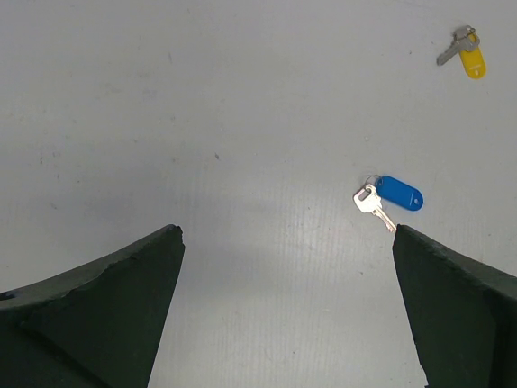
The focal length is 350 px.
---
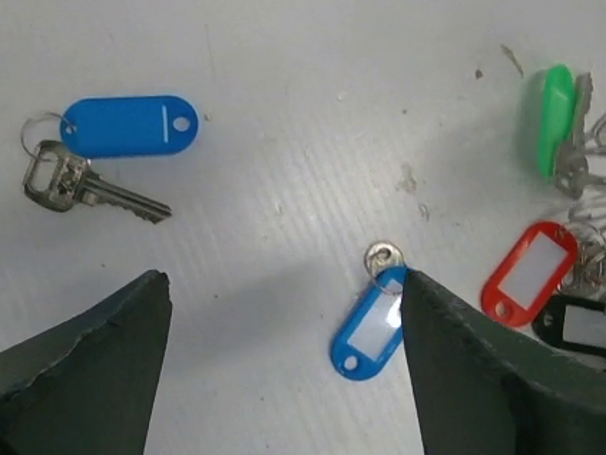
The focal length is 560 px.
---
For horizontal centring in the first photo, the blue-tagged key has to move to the left.
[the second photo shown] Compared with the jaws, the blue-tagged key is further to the left in the image.
